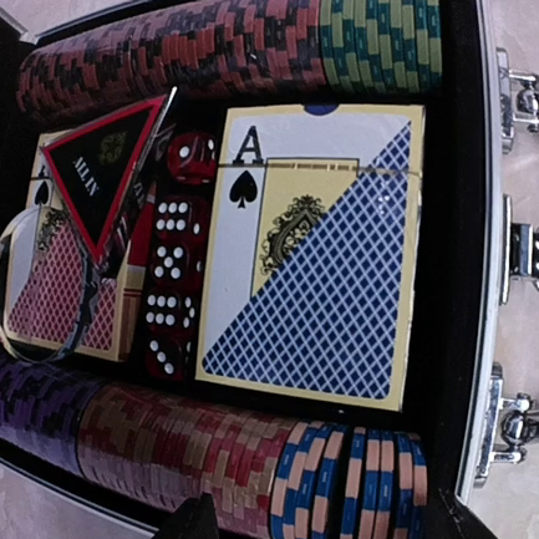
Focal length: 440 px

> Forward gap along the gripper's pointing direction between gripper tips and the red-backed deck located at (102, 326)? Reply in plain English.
Depth-wise, along the approach, the red-backed deck located at (102, 326) lies in front of the fingers by 2.5 in.
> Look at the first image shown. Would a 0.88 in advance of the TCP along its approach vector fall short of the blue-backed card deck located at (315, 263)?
yes
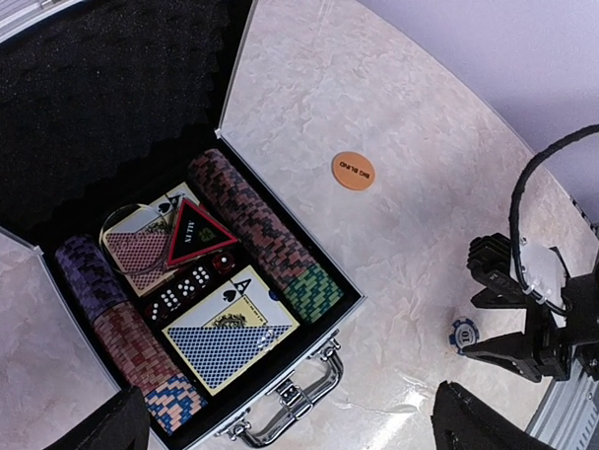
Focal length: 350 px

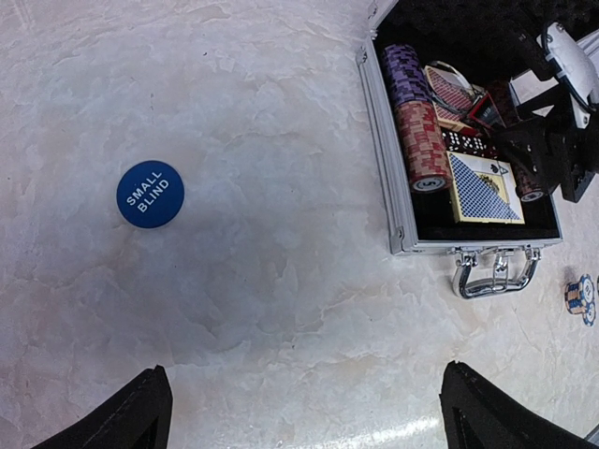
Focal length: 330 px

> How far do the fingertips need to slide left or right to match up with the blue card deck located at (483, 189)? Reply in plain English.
Seen from the wrist camera, the blue card deck located at (483, 189) is offset from the fingertips by 6.3 in right.
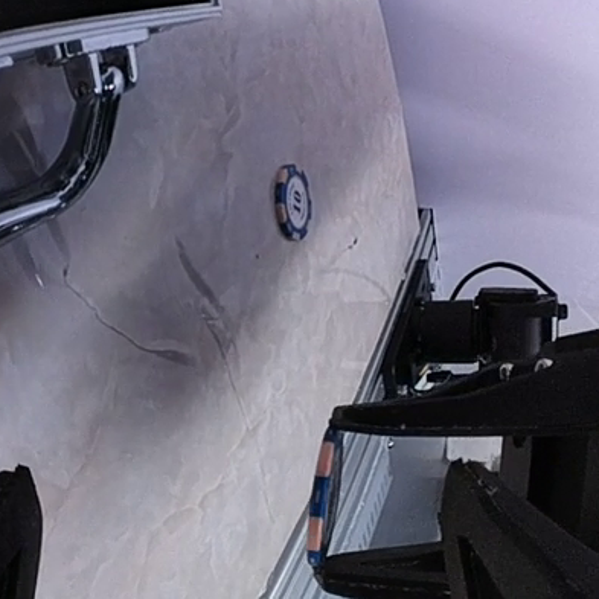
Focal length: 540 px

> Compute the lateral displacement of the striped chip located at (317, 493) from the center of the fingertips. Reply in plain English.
Compared with the fingertips, the striped chip located at (317, 493) sits off to the side by 0.8 in right.
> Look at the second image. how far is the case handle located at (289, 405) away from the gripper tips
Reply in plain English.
Distance from the fingertips to the case handle located at (289, 405): 7.0 in.
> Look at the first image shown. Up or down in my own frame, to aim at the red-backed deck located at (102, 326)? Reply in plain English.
For pointing at the red-backed deck located at (102, 326), the required shift in the wrist image is up.
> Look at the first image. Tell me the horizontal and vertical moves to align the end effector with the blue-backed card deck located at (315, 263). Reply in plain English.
To center the blue-backed card deck located at (315, 263) on the tool axis, the gripper moves 0.0 in left and 1.6 in up.
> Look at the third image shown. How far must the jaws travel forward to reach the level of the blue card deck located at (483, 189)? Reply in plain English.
Along the tool axis, the blue card deck located at (483, 189) sits beyond the tool tip by 7.3 in.
